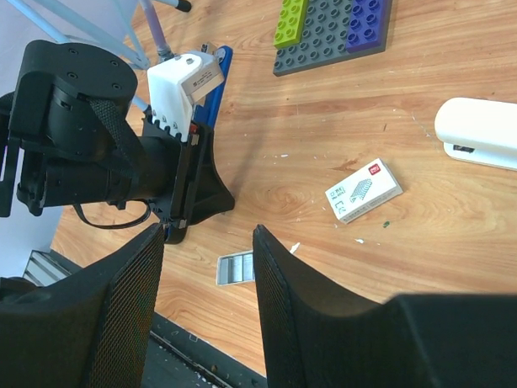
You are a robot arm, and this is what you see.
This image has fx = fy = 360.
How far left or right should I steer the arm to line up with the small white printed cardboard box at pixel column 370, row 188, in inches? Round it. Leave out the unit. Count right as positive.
5
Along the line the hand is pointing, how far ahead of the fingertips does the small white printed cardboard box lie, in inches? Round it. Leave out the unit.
4
